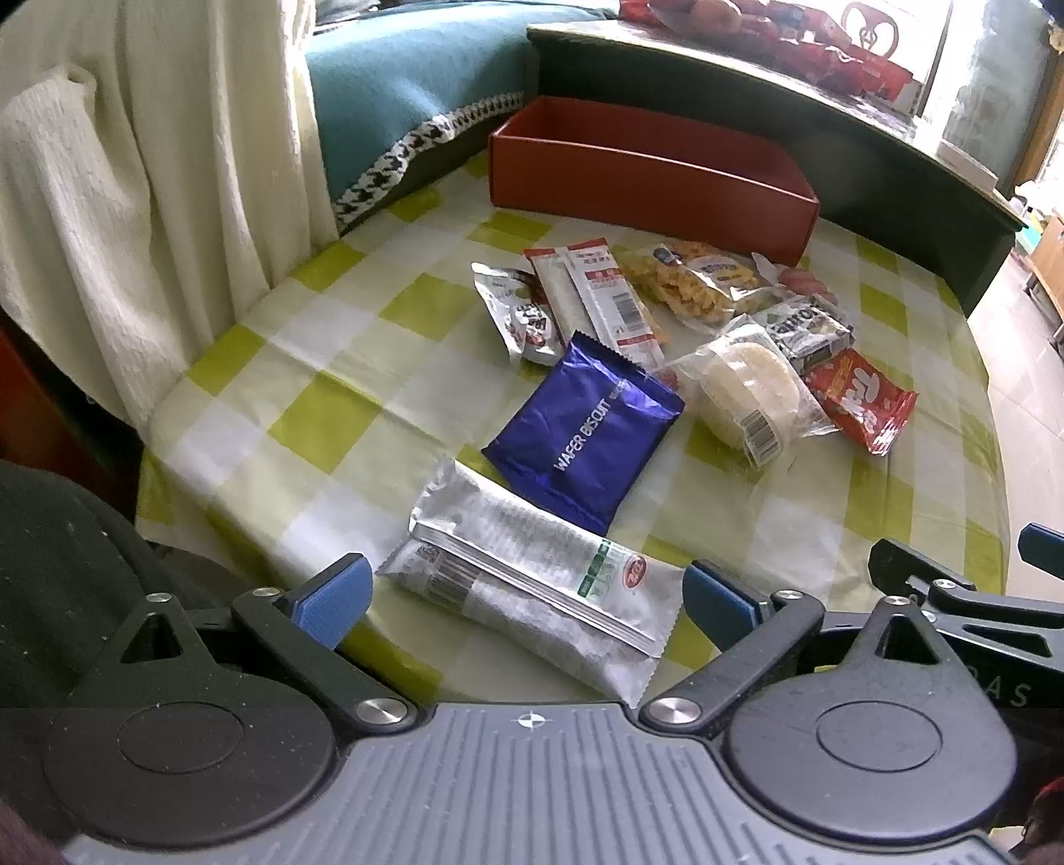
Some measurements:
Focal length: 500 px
Input: Does the red box located at x=656, y=172 lie farther from the camera than the white snack packet located at x=596, y=608, or closer to it?
Output: farther
Input: Quick one: the white snack packet located at x=596, y=608 narrower than 11 cm? (Y/N)
Output: Y
Input: which way does the red box located at x=656, y=172 move in the image to get to the white snack packet located at x=596, y=608, up or down?
Output: down
Input: From the white snack packet located at x=596, y=608 to the purple wafer biscuit packet located at x=582, y=440: what is the 3D move in camera-relative left/right, up/down and forward/back?
Output: left by 0.3 cm, up by 7.7 cm and forward by 4.6 cm
